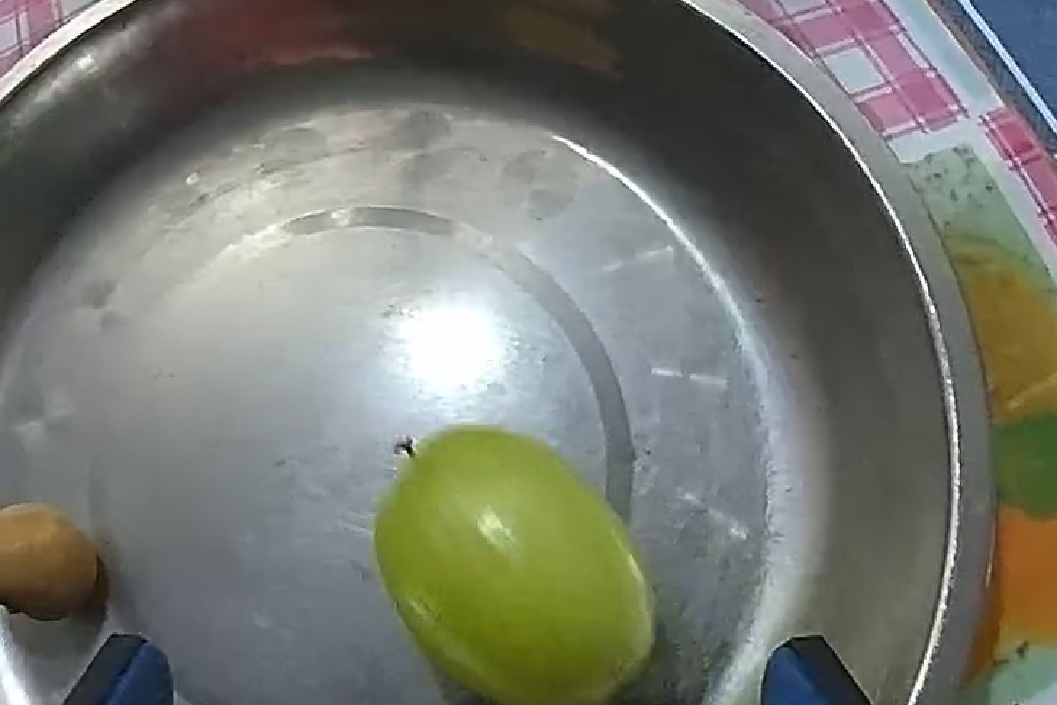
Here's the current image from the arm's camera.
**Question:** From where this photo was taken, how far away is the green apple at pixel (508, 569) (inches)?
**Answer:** Roughly 5.0 in

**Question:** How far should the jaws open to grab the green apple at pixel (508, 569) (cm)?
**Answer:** Roughly 5.0 cm

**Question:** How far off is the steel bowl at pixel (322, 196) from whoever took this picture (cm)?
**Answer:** Roughly 19.5 cm

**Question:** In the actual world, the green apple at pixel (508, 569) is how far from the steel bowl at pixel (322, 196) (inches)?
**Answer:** Roughly 4.2 in

